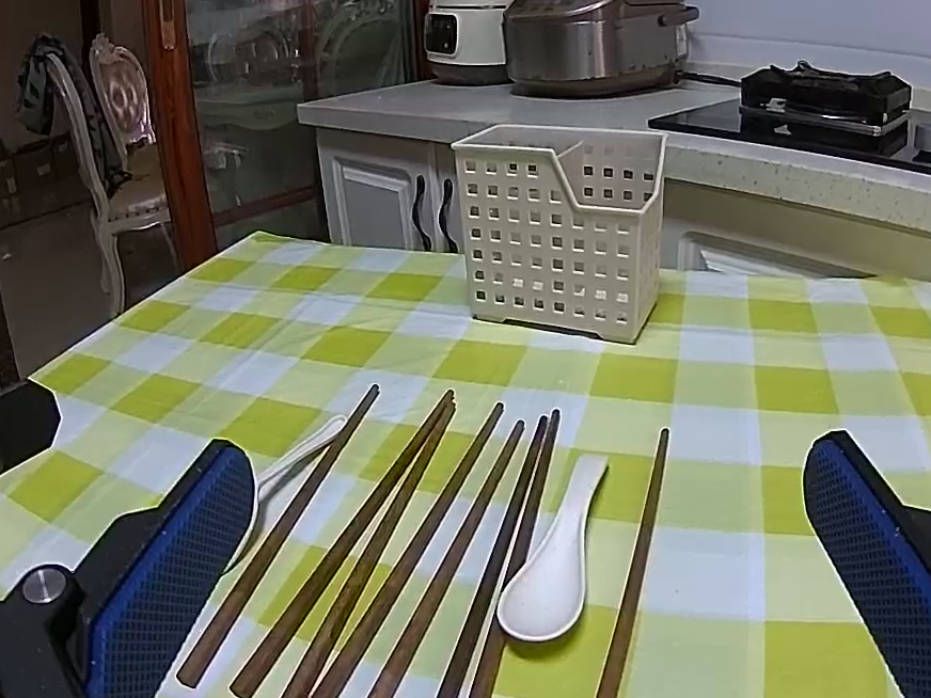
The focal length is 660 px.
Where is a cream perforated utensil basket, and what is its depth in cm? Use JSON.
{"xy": [557, 234], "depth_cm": 48.5}
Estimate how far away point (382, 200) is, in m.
1.18
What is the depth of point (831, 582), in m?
0.27
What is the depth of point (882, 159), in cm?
62.6
